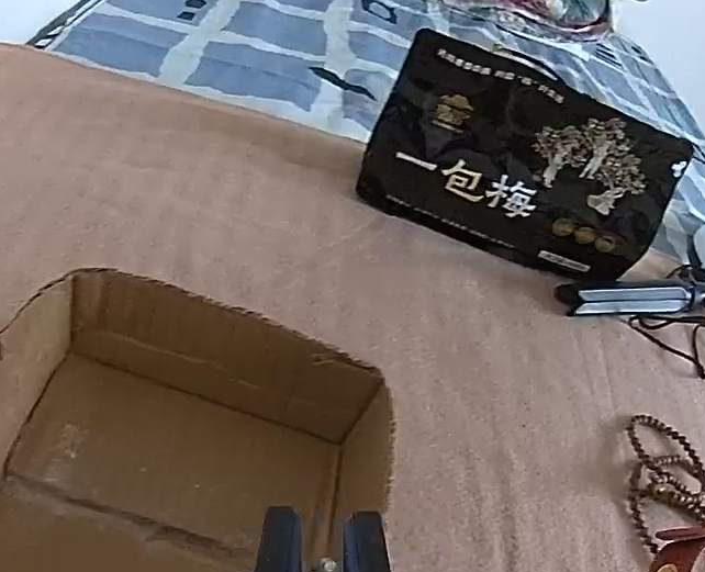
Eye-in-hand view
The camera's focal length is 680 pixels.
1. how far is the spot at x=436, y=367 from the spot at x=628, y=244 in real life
~21.6 centimeters
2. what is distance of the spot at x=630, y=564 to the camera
Around 36.6 centimeters.
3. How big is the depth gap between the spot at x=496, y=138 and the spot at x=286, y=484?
The spot at x=496, y=138 is farther by 16.9 centimeters.
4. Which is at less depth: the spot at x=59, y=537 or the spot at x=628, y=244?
The spot at x=59, y=537 is the nearer one.
